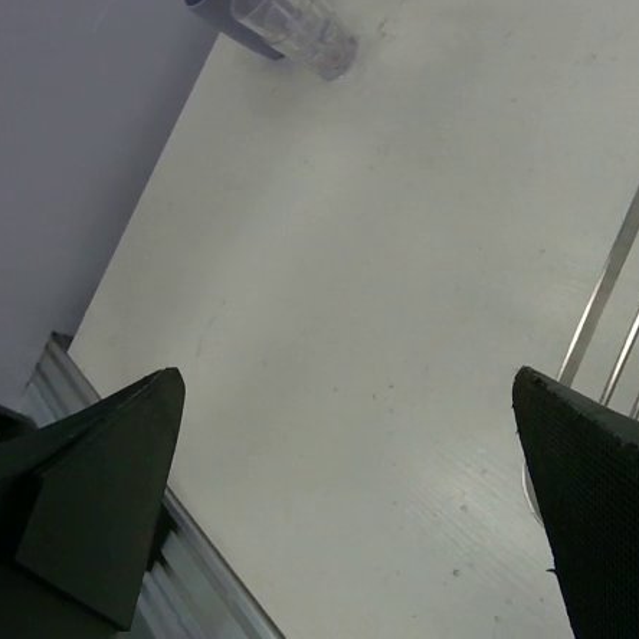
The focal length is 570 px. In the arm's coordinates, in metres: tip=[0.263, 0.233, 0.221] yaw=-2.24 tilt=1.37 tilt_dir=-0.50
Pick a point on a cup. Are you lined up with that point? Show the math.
Cup: at (278, 5)
Spot straight below the gripper: (599, 464)
Gap right in the picture: about -0.164 m
Gap up in the picture: about 0.386 m
Picture right, in the arm's axes = (cos(yaw), sin(yaw)) = (cos(-2.24), sin(-2.24)) = (-0.620, -0.784)
Picture up, in the arm's axes = (-sin(yaw), cos(yaw)) = (0.784, -0.620)
Move = gap right * picture right + gap up * picture up = -0.164 * (-0.620, -0.784) + 0.386 * (0.784, -0.620) = (0.404, -0.111) m
New position = tip + move = (0.263, 0.233) + (0.404, -0.111) = (0.667, 0.122) m
Distance to move = sqrt(0.404^2 + (-0.111)^2) = 0.419 m
Lined up (within 0.02 m)? 0.419 >= 0.02, so no
